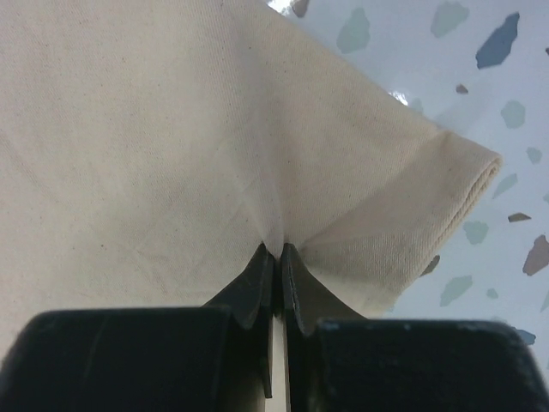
**From the camera's point of view, which is nearer: the point at 494,291 or the point at 230,157?**
point at 230,157

**Guess how far the point at 350,152 is from the lens. Give it in cm. Round it.**
13

**The point at 381,260: less than 20 cm from camera? (Y/N)**
Y

**Depth estimate for the point at 26,31, please. Give it in cm. Round it.**
11

**I want to know how far the point at 316,87 is from the camera. Give it in cm. Round it.**
12

**how far is it the point at 350,152 to the point at 142,55
Give it in cm. Round it.**
8

**Tell me the distance from the camera to the point at 142,55. Give it in cm. Round it.**
12

**I'm wondering how far the point at 230,157 is from the point at 381,260. Give it in cm. Round it.**
7

